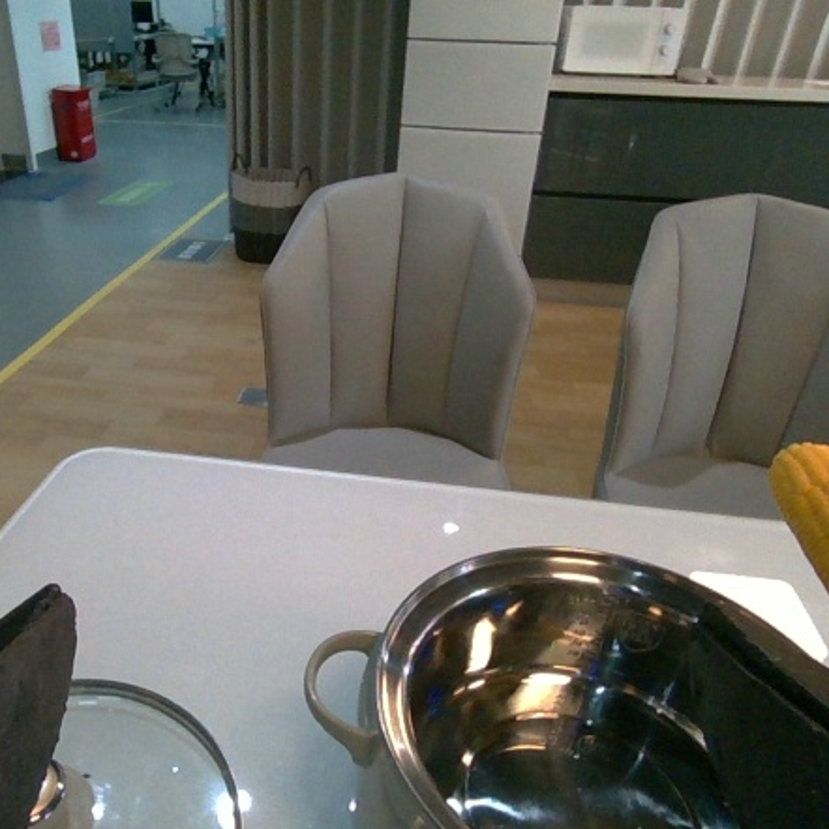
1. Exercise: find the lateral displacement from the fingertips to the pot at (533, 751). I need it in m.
right 0.129
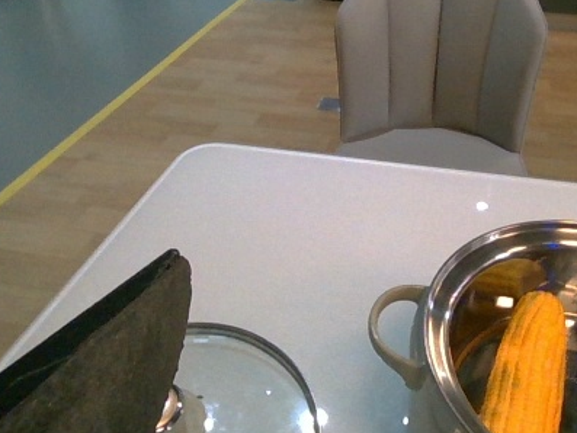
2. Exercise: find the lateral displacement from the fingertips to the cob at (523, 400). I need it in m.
right 0.089
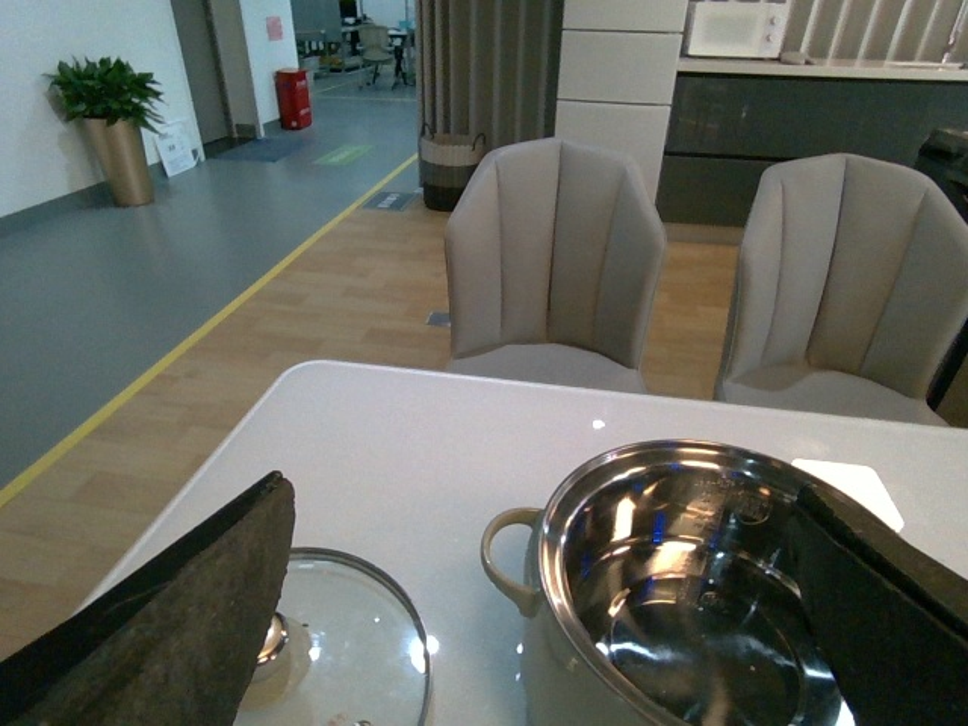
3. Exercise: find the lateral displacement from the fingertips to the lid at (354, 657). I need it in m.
left 0.109
